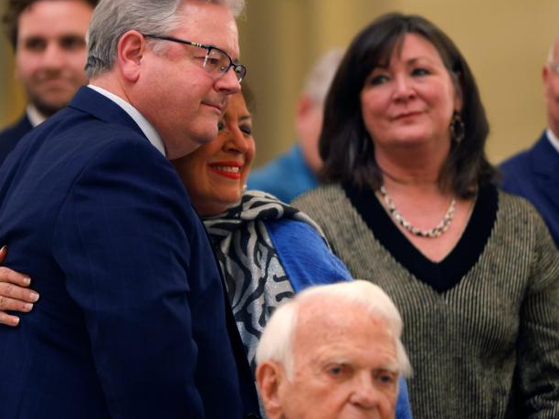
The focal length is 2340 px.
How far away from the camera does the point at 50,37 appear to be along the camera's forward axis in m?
8.59

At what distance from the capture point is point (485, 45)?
14031 mm

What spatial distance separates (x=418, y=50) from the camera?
6732 millimetres

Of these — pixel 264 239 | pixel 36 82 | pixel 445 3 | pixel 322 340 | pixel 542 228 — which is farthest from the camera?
pixel 445 3

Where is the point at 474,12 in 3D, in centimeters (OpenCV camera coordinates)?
(117, -119, 1407)

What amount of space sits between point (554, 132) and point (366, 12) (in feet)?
21.5

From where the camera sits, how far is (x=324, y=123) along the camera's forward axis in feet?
22.9

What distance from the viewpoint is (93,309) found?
4.56 metres

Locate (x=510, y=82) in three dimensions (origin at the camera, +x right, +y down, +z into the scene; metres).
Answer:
(1.38, -0.76, 14.00)

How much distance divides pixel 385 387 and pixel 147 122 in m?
0.94

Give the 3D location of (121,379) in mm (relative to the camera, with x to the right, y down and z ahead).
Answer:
(-310, 333, 4577)

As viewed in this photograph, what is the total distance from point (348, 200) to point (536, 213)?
561mm

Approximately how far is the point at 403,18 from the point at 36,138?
193cm

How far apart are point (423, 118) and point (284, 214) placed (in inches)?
44.7

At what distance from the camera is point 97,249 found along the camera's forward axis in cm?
461

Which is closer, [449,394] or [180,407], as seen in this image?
[180,407]

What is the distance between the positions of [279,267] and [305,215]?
263 mm

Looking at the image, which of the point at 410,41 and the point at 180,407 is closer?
the point at 180,407

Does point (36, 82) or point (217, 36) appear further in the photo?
point (36, 82)

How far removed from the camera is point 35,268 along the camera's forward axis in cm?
481

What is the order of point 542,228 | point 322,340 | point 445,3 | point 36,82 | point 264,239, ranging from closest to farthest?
point 322,340 < point 264,239 < point 542,228 < point 36,82 < point 445,3

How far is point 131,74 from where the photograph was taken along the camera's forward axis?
507 cm

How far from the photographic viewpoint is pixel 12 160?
5.22m
